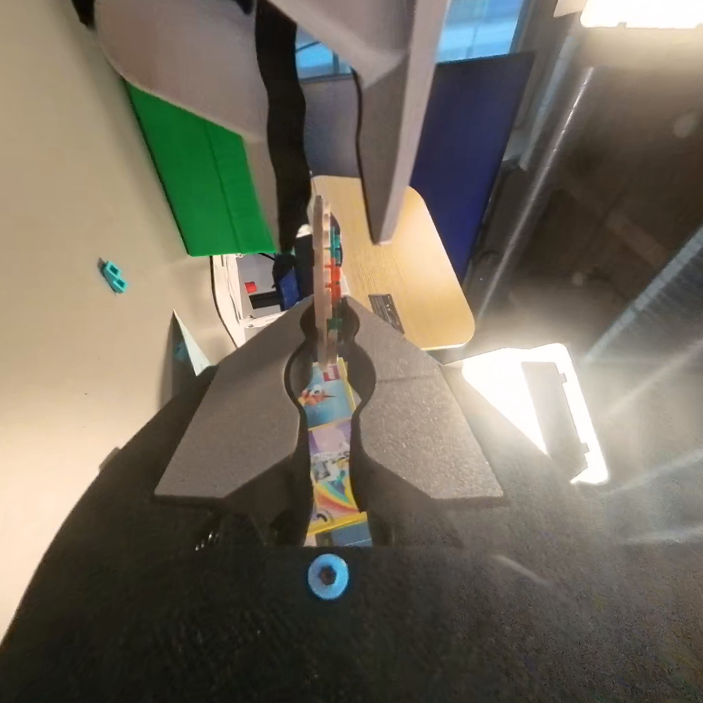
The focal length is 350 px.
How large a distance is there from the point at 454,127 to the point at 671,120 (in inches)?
70.59

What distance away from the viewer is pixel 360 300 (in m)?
0.525

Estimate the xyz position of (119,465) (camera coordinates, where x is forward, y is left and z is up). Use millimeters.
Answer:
(69, 46, -22)

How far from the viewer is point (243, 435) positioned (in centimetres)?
7.6

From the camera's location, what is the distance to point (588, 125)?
264.9cm

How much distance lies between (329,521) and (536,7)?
3440mm

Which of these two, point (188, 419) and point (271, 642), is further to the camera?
point (188, 419)

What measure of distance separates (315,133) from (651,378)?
2.295 metres

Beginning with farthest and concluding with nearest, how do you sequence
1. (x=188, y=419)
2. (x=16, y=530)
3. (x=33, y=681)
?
(x=16, y=530) → (x=188, y=419) → (x=33, y=681)

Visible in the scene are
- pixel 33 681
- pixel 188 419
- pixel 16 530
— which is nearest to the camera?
pixel 33 681

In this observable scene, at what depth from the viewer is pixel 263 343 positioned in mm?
104

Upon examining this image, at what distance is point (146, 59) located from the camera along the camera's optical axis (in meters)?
0.087

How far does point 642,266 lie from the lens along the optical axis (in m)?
2.708

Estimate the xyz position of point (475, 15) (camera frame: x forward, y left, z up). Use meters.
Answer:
(2.418, -0.860, 2.375)

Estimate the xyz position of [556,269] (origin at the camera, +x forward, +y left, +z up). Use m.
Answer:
(3.315, -1.840, 0.755)

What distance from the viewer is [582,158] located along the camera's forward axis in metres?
2.773

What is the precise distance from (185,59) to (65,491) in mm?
148

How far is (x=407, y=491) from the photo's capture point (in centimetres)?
6.8

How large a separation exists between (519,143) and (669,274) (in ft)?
4.904

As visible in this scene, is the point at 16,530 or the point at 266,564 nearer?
the point at 266,564

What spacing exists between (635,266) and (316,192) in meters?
3.092

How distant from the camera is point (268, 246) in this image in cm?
34.5
